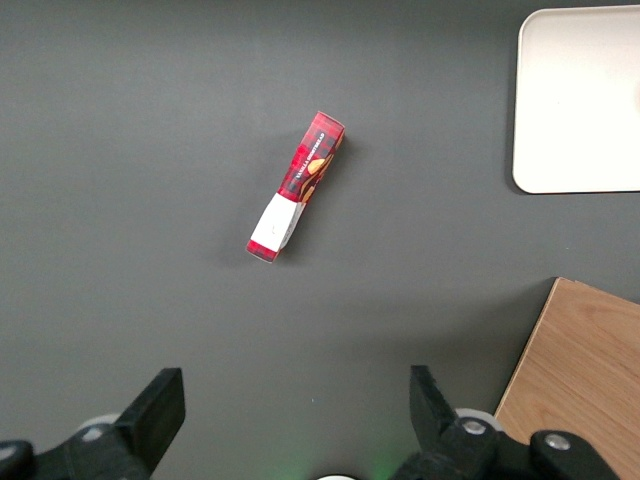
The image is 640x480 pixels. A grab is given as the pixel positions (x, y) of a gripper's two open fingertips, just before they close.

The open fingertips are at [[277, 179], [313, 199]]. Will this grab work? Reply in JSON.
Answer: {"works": true}

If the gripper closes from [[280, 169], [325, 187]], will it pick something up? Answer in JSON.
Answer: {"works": true}

